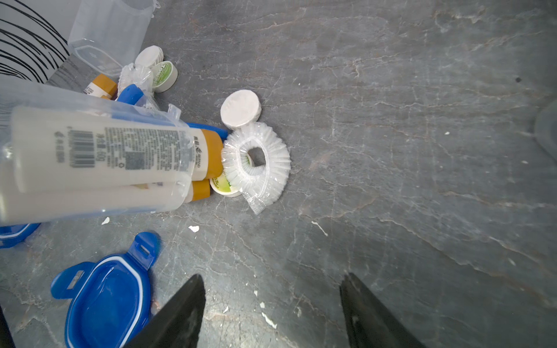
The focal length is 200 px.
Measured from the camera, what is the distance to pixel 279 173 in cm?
16.2

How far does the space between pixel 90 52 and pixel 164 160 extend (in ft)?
0.863

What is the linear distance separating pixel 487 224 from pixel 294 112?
0.541 feet

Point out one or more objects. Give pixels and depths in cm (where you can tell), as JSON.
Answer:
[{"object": "white round tin", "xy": [240, 108], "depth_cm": 20.5}, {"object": "clear-wrapped ring", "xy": [256, 163]}, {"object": "green-labelled tin", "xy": [223, 183], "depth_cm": 17.8}]

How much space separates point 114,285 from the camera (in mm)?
183

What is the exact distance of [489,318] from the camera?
0.114m

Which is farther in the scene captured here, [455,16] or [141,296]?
[455,16]

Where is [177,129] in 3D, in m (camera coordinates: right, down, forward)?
(-0.072, -0.031, 0.148)

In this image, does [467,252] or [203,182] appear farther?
[203,182]

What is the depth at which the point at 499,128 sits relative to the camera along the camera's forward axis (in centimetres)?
14.6

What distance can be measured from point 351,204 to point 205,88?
215 mm

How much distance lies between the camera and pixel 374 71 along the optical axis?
7.52 inches

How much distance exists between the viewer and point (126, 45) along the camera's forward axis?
11.40 inches

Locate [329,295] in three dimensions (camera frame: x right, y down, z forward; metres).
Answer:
(0.041, 0.081, 0.139)

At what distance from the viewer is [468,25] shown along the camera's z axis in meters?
0.182

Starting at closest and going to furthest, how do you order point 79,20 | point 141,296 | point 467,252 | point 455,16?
point 467,252 < point 141,296 < point 455,16 < point 79,20

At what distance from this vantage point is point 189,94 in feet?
0.829

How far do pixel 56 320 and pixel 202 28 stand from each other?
373mm
